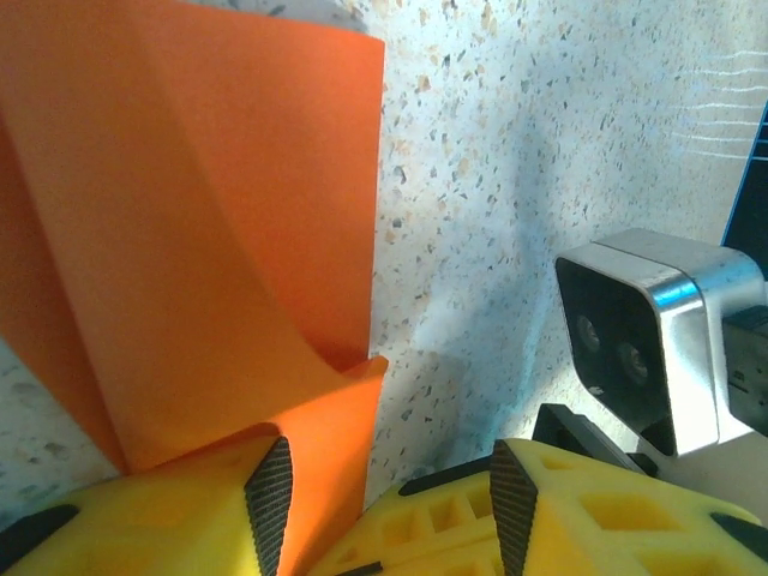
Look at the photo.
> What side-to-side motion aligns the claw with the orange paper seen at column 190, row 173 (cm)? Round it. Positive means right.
-3
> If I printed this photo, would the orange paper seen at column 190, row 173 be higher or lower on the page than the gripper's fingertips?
higher
